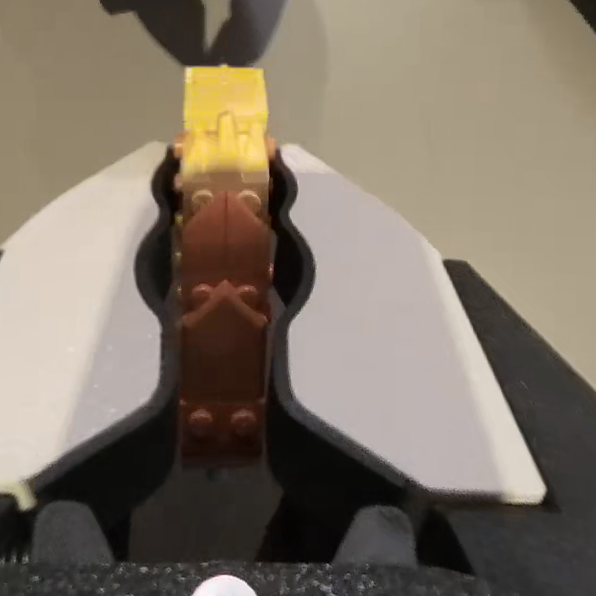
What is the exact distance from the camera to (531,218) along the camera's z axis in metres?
0.186

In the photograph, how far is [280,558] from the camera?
176 millimetres

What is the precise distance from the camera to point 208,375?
0.110 meters

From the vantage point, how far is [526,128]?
189mm

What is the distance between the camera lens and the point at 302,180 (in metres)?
0.112

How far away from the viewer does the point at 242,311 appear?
0.355ft

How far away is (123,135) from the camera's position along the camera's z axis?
7.63 inches
